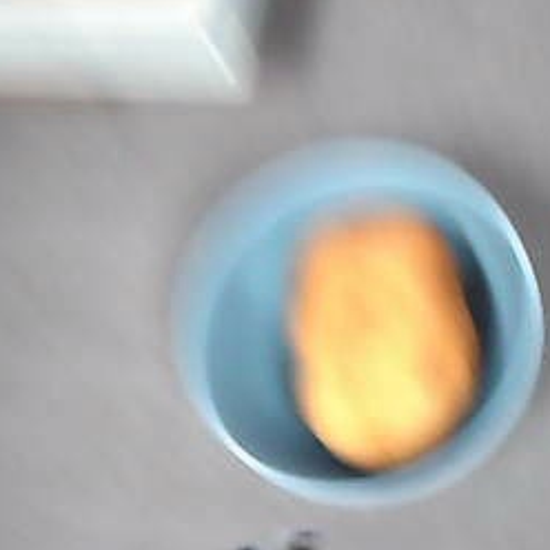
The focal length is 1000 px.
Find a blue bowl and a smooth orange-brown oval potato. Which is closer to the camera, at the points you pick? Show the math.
Blue bowl: at (231, 293), depth ≈ 37.5 cm
Smooth orange-brown oval potato: at (380, 320), depth ≈ 33.4 cm
Comparison: 33.4 < 37.5
Answer: smooth orange-brown oval potato
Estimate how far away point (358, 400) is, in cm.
33.4
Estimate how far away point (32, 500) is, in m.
0.418
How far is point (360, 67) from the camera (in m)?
0.415
